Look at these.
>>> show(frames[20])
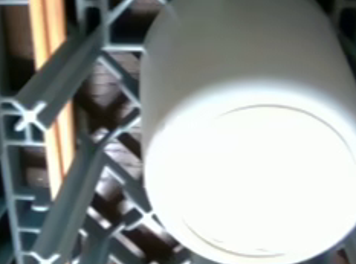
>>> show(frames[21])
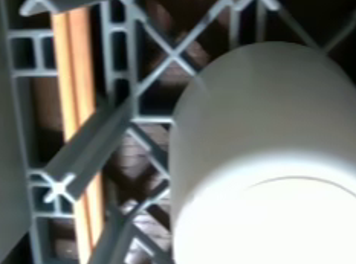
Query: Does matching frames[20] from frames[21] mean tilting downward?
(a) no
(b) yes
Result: b
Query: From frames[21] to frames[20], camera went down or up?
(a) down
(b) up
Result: a
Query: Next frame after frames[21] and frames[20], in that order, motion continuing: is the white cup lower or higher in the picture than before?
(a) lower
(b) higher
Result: b
